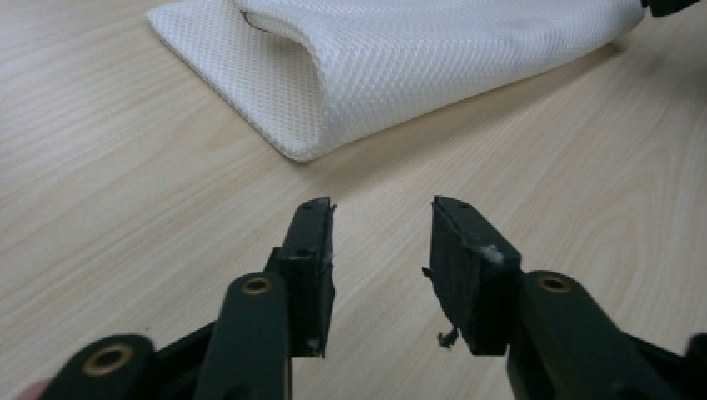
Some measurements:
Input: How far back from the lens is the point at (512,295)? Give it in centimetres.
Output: The distance from the camera to the point at (512,295) comes out to 7.2 cm.
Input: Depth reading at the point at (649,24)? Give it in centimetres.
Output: The distance between the lens and the point at (649,24) is 31.8 cm.
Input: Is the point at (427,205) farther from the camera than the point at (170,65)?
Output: Nope.
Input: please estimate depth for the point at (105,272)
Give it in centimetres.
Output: The camera is separated from the point at (105,272) by 14.8 cm.
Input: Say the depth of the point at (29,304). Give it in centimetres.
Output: The distance between the lens and the point at (29,304) is 13.8 cm.
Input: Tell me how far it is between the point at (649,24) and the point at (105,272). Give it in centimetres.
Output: The estimated distance from the point at (105,272) to the point at (649,24) is 44.2 cm.
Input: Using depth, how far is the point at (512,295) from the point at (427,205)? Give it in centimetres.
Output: Measured point to point, the point at (512,295) and the point at (427,205) are 11.1 cm apart.
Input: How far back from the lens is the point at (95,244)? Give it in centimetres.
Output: The depth of the point at (95,244) is 15.4 cm.
